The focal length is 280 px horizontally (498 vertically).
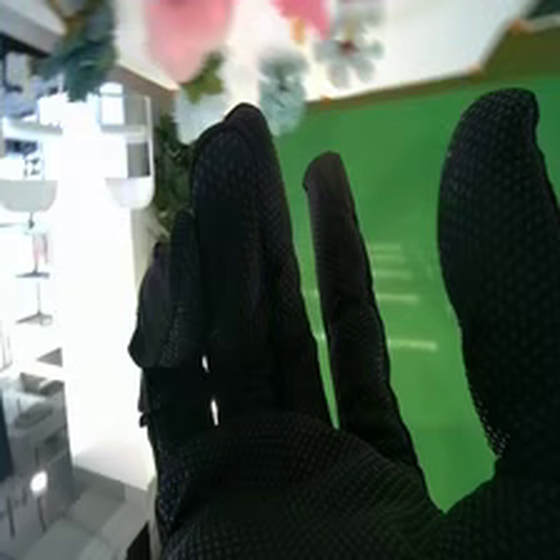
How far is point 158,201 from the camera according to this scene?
2644 millimetres

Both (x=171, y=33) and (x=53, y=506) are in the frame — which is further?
(x=53, y=506)

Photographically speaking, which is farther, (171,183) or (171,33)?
(171,183)

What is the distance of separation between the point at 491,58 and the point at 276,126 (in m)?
0.201

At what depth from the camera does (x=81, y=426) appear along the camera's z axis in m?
2.809

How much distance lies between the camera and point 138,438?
2.659 m

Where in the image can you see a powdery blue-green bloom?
(283, 91)

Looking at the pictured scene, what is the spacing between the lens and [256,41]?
0.698ft

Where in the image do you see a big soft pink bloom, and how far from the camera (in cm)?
(188,31), 13.0 cm

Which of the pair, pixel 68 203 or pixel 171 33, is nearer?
pixel 171 33

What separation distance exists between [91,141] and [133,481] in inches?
71.80

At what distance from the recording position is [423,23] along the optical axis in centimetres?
20.8

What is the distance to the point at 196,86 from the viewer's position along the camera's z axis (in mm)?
219

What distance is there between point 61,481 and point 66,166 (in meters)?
1.863

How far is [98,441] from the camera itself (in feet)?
9.104

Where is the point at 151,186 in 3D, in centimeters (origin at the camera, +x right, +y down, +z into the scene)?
(-111.9, -43.9, 239.5)

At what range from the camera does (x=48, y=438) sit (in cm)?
319.2

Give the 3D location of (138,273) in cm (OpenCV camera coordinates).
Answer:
(-131.2, -2.1, 256.5)

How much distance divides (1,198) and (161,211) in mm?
1071

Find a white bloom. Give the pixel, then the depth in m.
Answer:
[201, 116], 0.220 m
